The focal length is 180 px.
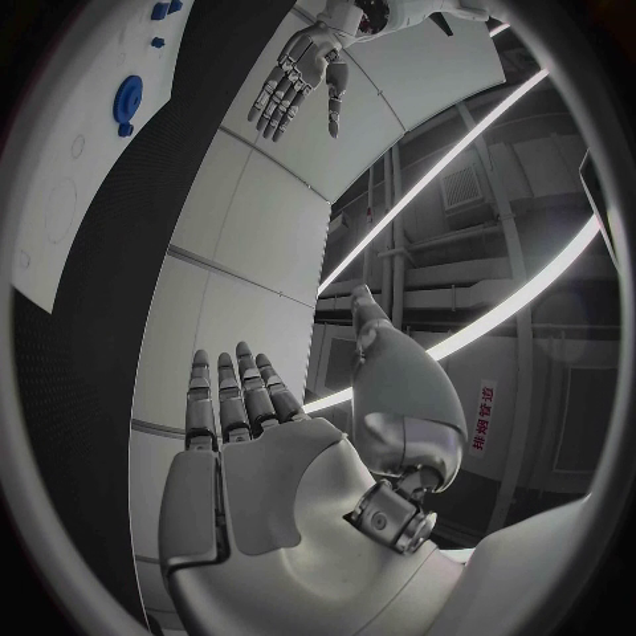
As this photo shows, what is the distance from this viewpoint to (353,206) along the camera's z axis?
13.295 feet

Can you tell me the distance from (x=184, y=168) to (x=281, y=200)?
39.68 inches

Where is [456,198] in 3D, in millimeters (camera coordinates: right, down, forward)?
(1936, -1287, 1772)

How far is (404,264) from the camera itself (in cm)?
246.1

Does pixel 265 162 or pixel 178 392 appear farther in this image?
pixel 265 162

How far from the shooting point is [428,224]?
2.519 meters

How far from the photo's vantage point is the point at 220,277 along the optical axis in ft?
3.527

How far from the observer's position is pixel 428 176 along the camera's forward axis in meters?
1.341

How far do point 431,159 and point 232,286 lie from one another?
145.21 inches

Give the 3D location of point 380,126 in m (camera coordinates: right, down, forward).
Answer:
(0.495, -1.131, 0.989)

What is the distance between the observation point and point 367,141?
110.3 centimetres

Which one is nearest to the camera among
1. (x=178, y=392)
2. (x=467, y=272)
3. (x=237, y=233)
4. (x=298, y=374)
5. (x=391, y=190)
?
(x=178, y=392)

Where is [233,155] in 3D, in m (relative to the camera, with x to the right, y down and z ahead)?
(-0.634, -1.010, 1.103)

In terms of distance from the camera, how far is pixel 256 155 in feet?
3.960

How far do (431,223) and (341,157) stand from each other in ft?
7.066

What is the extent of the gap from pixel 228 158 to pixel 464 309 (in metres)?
2.720

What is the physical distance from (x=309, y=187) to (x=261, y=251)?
0.714 metres

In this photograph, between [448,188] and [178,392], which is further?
[448,188]

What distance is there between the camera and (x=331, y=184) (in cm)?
146.0

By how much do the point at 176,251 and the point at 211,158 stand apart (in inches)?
24.97

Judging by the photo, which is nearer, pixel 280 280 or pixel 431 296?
pixel 280 280

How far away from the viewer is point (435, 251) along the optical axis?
230.0 cm

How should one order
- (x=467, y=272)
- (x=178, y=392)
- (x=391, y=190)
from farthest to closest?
(x=391, y=190)
(x=467, y=272)
(x=178, y=392)
